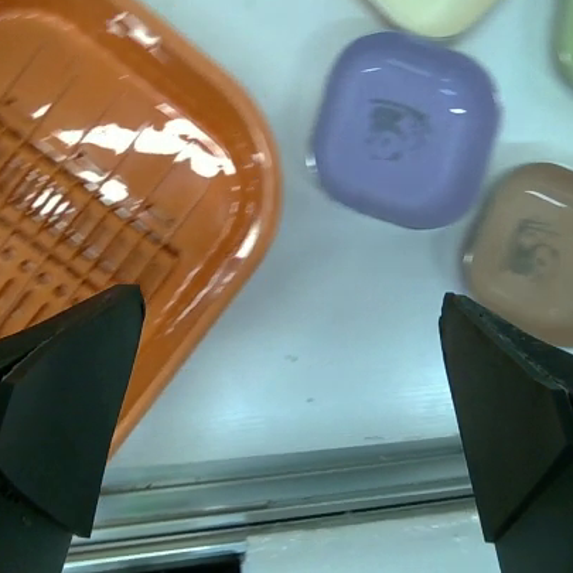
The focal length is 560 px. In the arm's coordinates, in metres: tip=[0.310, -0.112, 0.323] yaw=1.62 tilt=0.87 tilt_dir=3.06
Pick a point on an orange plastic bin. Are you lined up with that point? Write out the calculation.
Orange plastic bin: at (43, 177)
Where the gripper would land if lowered vertically: (256, 263)
Offset right in the picture ≈ -0.153 m
Offset up in the picture ≈ 0.054 m
Picture right, in the arm's axes = (cos(yaw), sin(yaw)) = (cos(1.62), sin(1.62)) = (-0.049, 0.999)
Picture up, in the arm's axes = (-sin(yaw), cos(yaw)) = (-0.999, -0.049)
Move = offset right × picture right + offset up × picture up = -0.153 × (-0.049, 0.999) + 0.054 × (-0.999, -0.049) = (-0.046, -0.155) m
New position = tip + move = (0.310, -0.112) + (-0.046, -0.155) = (0.264, -0.267) m
Length of the move = √((-0.046)² + (-0.155)²) = 0.162 m
Lined up (within 0.02 m)? 0.162 ≥ 0.02, so no
